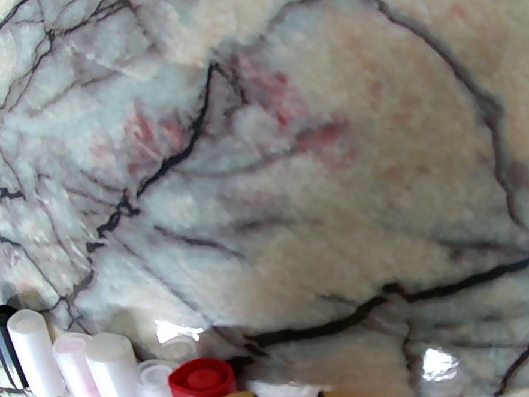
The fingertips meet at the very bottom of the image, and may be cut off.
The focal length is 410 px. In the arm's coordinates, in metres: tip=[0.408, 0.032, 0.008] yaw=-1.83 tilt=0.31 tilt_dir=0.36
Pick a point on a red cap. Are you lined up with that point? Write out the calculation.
Red cap: at (202, 380)
Where the gripper would land: (300, 378)
Offset right in the image: about -0.025 m
Offset up in the image: about -0.004 m
Image right, in the arm's axes = (cos(yaw), sin(yaw)) = (cos(-1.83), sin(-1.83)) = (-0.256, -0.967)
Image up, in the arm's axes = (-sin(yaw), cos(yaw)) = (0.967, -0.256)
Move = offset right * image right + offset up * image up = -0.025 * (-0.256, -0.967) + (-0.004) * (0.967, -0.256) = (0.003, 0.025) m
Target = tip + move = (0.408, 0.032) + (0.003, 0.025) = (0.411, 0.057) m
Distance to move = sqrt(0.003^2 + 0.025^2) = 0.025 m
Lined up (within 0.02 m)? 0.025 >= 0.02, so no
